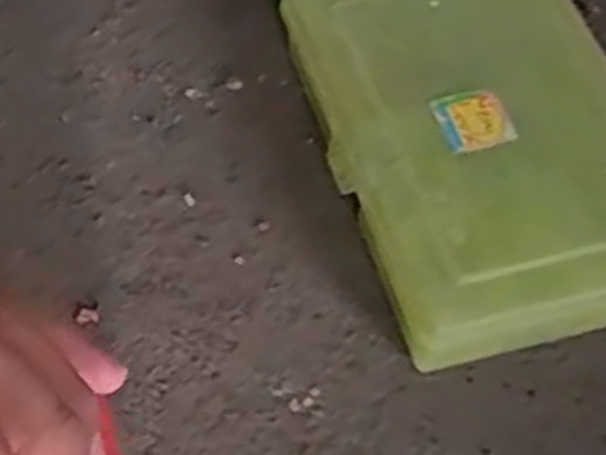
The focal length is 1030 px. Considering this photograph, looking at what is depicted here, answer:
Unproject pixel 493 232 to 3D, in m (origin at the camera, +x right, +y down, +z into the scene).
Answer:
(0.065, 0.002, 0.368)

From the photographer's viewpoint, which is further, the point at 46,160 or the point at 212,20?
the point at 212,20

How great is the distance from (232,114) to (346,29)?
0.07 metres

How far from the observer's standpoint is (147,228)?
1.346ft

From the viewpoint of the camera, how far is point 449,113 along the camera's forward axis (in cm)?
39.3

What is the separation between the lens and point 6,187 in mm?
411

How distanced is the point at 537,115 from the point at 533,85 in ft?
0.05

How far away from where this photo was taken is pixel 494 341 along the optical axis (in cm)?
36.7

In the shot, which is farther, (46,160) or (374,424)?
(46,160)

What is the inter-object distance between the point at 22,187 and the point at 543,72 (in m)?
0.21

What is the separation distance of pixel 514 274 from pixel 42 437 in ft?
0.65

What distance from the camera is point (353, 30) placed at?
0.41 metres

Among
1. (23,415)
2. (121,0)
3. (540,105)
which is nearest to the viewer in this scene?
(23,415)

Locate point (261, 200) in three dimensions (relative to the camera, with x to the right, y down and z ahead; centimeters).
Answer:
(-1.7, -1.1, 42.0)

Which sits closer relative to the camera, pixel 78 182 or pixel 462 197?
pixel 462 197

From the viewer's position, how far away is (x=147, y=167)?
420 mm

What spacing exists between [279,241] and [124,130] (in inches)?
3.32

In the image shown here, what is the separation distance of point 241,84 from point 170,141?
45 mm

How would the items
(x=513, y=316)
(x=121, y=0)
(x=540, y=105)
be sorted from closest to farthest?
(x=513, y=316) → (x=540, y=105) → (x=121, y=0)

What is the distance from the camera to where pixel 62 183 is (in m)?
0.41

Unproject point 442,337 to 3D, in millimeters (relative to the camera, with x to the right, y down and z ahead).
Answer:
(46, 37, 352)

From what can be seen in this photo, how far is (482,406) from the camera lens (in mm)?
384

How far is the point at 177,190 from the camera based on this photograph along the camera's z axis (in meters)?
0.42
